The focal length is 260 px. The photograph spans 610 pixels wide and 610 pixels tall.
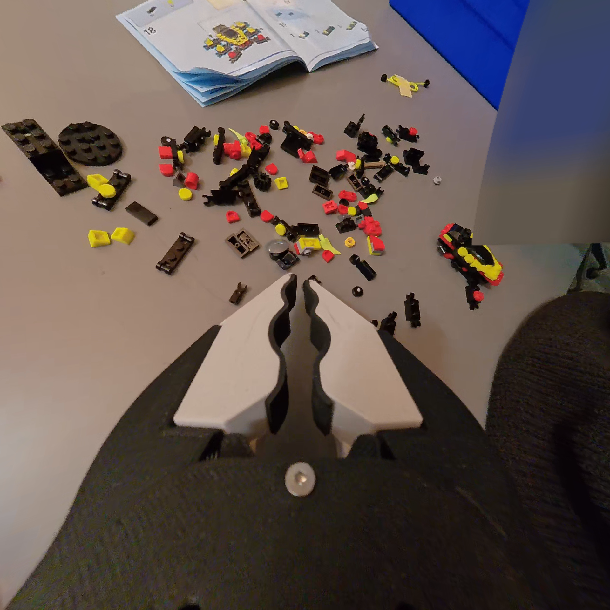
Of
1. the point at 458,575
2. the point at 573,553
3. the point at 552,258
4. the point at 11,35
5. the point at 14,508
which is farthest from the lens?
the point at 552,258

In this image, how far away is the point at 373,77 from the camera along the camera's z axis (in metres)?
0.293

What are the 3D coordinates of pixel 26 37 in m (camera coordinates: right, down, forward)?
(-0.189, -0.183, 0.174)

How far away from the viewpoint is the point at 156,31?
20.2 centimetres

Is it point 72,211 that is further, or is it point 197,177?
point 197,177

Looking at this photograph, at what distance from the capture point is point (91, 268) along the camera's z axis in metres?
0.141

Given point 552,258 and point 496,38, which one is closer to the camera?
point 552,258

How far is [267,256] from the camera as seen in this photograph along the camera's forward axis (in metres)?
0.177

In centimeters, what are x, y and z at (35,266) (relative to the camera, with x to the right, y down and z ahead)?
(-14.0, -2.0, 13.3)

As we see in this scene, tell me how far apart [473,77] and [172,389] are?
523mm

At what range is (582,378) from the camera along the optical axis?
0.180 meters

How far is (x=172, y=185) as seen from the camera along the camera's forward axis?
6.78 inches

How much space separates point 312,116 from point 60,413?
11.12 inches

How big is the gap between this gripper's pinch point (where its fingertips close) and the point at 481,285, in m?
0.182

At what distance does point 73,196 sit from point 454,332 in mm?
276

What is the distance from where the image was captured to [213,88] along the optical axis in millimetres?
199

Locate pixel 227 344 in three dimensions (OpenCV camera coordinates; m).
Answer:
(-0.027, 0.013, 0.088)

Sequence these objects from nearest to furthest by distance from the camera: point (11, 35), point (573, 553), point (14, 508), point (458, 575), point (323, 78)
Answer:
point (458, 575), point (14, 508), point (573, 553), point (11, 35), point (323, 78)

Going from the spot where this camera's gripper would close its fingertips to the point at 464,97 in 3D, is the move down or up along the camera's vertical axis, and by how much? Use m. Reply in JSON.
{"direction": "up", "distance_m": 0.267}

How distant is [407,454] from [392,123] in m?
0.324

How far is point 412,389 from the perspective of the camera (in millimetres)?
72

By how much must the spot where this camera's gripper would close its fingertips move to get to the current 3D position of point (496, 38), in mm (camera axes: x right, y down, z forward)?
(239, -318, 167)

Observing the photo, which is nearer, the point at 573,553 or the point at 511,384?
the point at 573,553

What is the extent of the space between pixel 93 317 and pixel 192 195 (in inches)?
3.81

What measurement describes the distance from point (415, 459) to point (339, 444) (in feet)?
0.310

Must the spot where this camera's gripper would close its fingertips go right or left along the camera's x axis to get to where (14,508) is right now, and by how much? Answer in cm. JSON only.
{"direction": "left", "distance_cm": 11.8}

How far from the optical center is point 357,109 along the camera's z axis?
0.868ft
